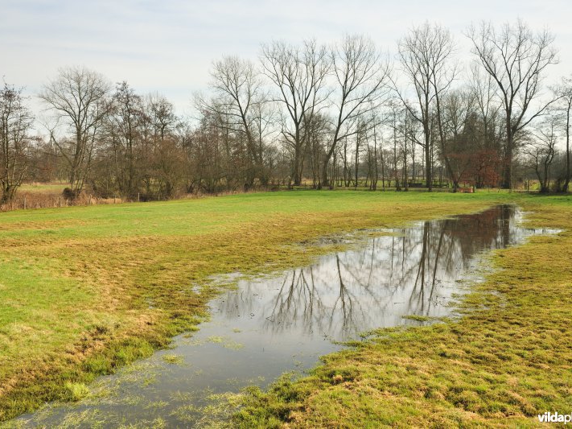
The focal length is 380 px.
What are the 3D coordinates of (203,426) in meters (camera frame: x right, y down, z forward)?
(-0.92, 2.36, 4.22)

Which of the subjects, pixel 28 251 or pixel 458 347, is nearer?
pixel 458 347

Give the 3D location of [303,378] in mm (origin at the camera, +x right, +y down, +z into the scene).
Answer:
(240, 2250, 5233)

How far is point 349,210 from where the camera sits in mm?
28144

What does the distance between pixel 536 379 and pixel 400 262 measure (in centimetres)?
747

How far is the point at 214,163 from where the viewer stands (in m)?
51.0

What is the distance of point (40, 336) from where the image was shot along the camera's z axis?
638 centimetres

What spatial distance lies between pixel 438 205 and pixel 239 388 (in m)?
30.6

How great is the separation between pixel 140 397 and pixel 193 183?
47.8 metres

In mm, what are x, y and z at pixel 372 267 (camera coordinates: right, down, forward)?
(2677, 1640, 11837)

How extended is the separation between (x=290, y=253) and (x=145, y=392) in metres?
9.07

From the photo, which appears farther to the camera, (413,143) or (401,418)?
(413,143)

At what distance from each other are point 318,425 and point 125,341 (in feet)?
12.9

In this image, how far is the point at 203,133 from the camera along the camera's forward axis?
175ft

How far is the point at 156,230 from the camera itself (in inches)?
717

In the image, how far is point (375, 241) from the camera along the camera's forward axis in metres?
16.1

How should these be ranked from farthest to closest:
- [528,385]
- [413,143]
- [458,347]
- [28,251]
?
[413,143] → [28,251] → [458,347] → [528,385]

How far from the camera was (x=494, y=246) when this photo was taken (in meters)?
14.6

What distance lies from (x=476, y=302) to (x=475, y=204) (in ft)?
92.1

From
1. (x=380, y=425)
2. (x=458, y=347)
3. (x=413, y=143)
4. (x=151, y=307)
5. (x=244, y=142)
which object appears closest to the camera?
(x=380, y=425)

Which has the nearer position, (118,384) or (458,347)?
(118,384)

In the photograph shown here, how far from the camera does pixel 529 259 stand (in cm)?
1222

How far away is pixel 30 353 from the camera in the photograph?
5.80m
